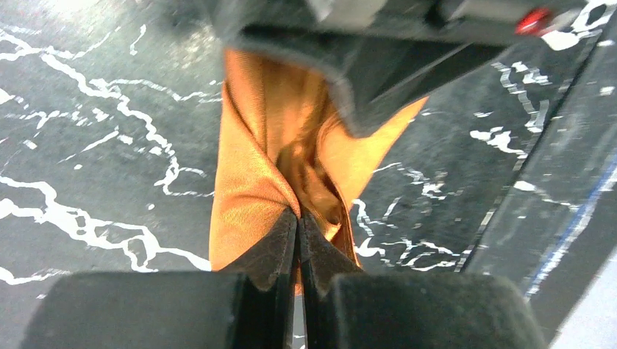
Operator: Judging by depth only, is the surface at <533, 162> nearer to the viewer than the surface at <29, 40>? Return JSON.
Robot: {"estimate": false}
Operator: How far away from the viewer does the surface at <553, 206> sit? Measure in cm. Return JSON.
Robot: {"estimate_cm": 22.9}
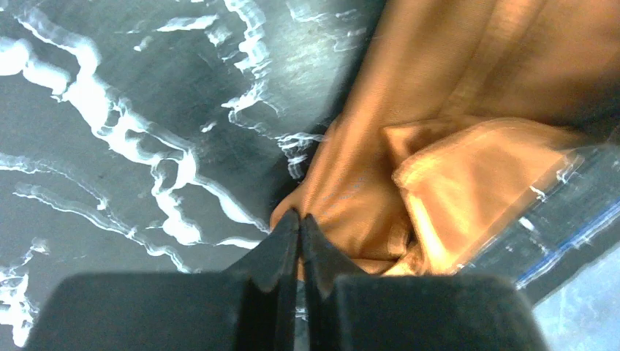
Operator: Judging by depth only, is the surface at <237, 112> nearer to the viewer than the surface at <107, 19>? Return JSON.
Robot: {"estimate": false}
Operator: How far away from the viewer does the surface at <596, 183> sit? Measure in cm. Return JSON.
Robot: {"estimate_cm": 22.7}
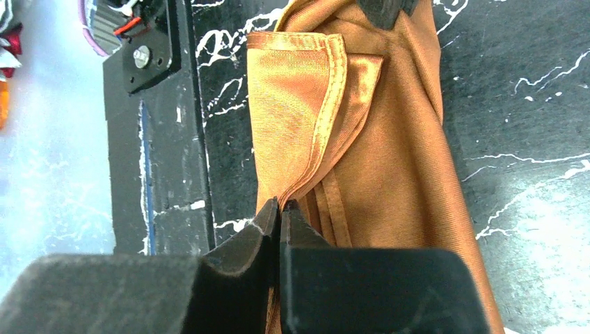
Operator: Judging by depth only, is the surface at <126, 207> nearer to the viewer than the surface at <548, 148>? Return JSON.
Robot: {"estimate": false}
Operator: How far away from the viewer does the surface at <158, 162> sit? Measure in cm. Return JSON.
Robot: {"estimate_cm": 25.2}
